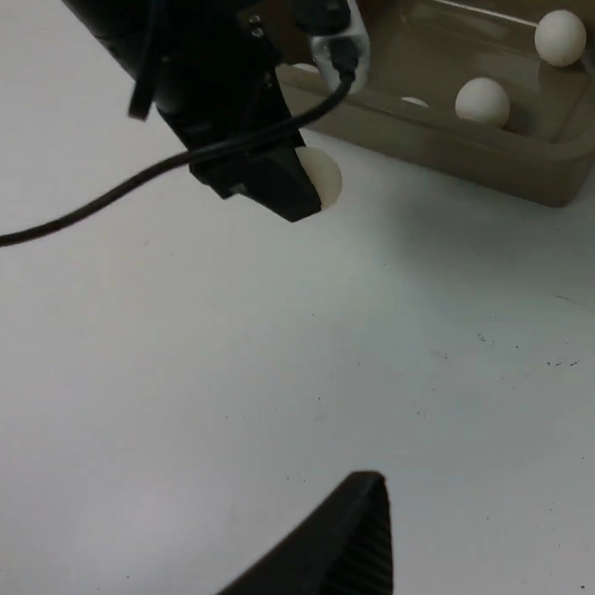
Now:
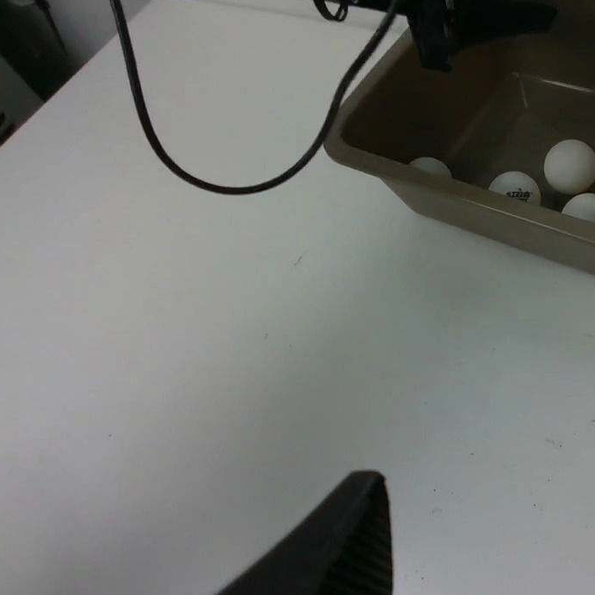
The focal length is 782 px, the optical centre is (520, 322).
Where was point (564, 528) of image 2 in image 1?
[445, 433]
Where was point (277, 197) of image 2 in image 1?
hidden
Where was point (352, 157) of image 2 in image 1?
hidden
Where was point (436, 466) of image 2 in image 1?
[321, 374]
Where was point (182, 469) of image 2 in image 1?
[53, 373]
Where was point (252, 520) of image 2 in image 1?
[129, 424]
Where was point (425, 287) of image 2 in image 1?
hidden
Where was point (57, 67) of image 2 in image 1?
out of view
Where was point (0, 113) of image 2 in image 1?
out of view
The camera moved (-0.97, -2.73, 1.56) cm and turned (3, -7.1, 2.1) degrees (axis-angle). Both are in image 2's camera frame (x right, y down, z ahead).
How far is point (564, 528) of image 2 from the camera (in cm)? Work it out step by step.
Match in image 1: (445, 433)
Lens distortion: small
Corrected for the turn = (445, 433) rotated by (-3, 7.1, -2.1) degrees = (547, 476)
Shift in y = 476 - 528 = -52 px
Pixels from centre = 476 - 322 = 154 px
Depth = (focal length * move down - pixels from centre * move ahead) / shift = (782 * (-2.73) - 154 * 1.56) / (-52) = (-2134.86 - 240.24) / (-52) = -2375.1 / (-52) = 45.7 cm
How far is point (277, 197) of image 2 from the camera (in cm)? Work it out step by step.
Match in image 1: hidden, so can't triangulate
Depth by eye ≈ 66.2 cm
